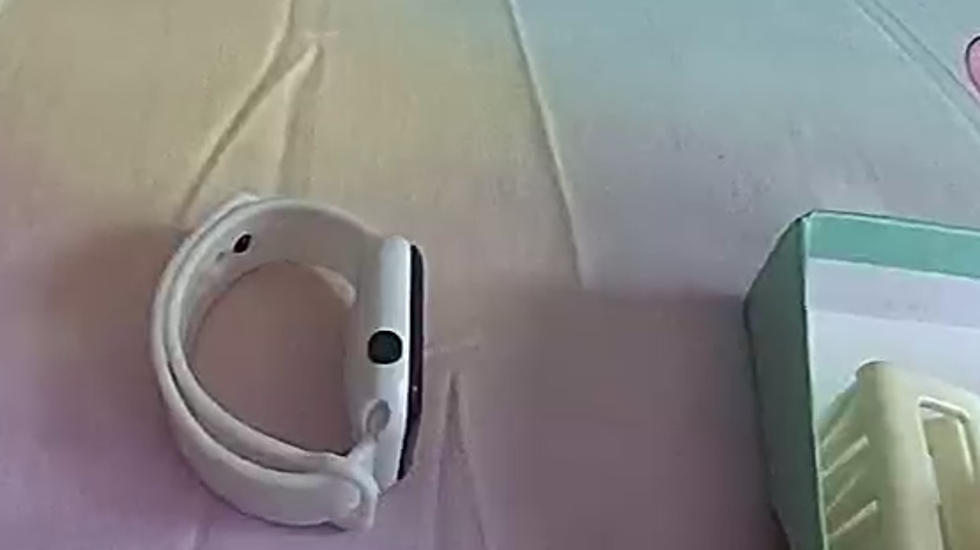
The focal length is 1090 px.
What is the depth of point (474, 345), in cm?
21.1
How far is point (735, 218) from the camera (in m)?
0.238
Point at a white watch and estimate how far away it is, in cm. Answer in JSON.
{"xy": [289, 483], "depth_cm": 17.2}
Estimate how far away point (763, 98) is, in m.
0.262
